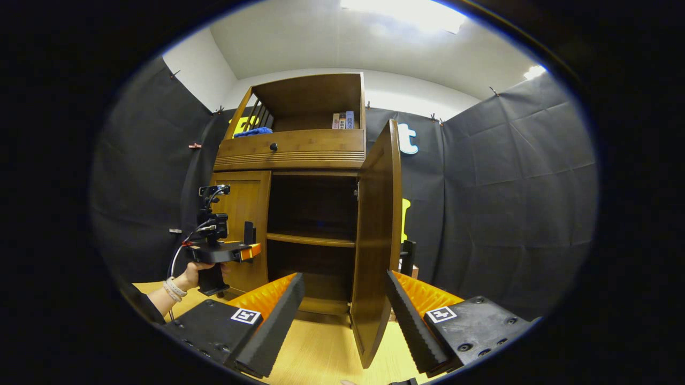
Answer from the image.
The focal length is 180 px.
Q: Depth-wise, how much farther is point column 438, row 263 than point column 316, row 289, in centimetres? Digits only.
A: 24.9
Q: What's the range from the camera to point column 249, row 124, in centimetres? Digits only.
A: 83.6
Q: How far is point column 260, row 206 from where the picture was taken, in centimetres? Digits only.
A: 49.6
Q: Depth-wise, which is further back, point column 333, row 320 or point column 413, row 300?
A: point column 333, row 320
